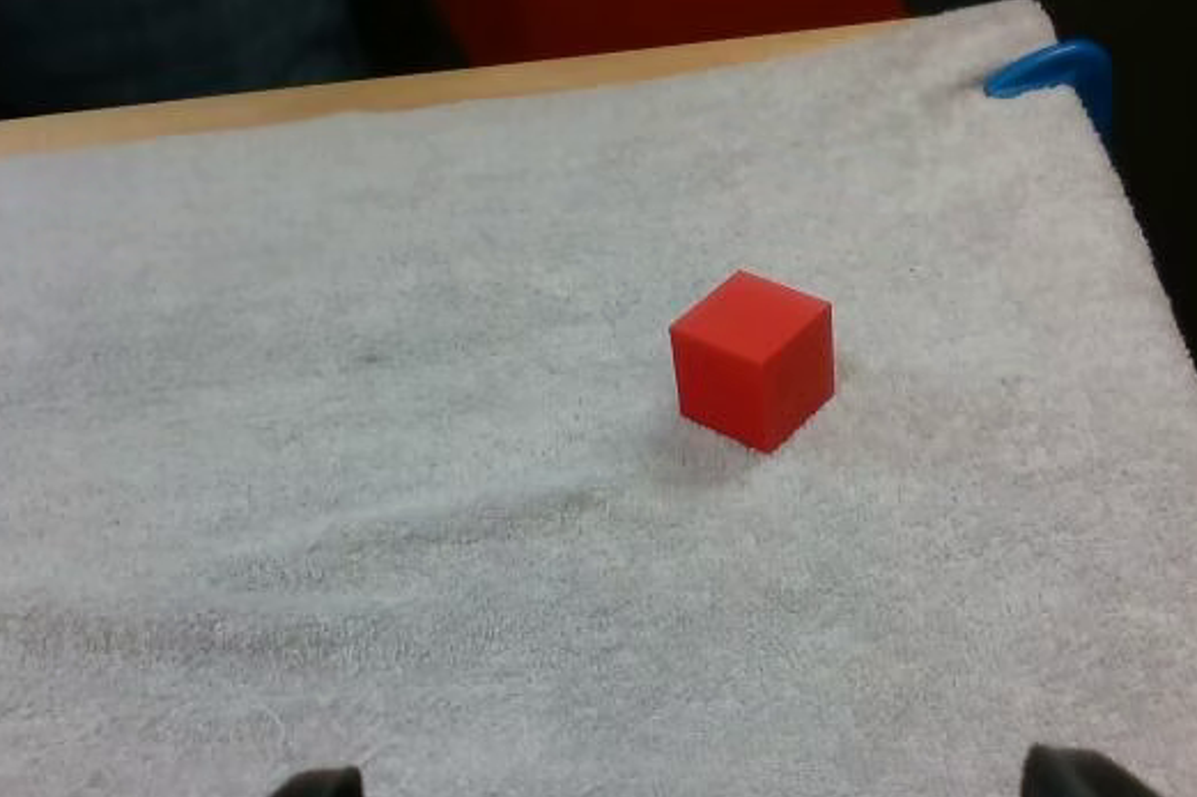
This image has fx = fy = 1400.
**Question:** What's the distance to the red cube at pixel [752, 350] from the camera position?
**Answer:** Around 45.2 centimeters

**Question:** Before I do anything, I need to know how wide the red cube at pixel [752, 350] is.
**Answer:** Around 6.1 centimeters

